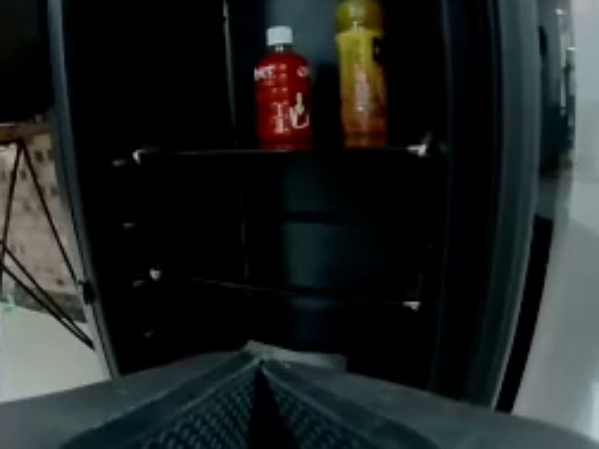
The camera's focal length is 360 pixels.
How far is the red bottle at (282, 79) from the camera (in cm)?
44.5
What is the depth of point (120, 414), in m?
0.065
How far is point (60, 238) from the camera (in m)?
1.235
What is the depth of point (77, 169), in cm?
33.2
